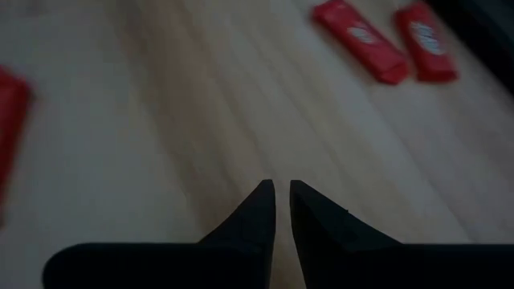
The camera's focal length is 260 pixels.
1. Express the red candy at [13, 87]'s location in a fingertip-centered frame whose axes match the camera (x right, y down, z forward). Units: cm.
(-14.3, -5.1, 3.0)
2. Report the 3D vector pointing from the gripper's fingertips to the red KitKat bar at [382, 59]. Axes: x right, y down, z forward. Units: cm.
(8.3, -8.4, 8.8)
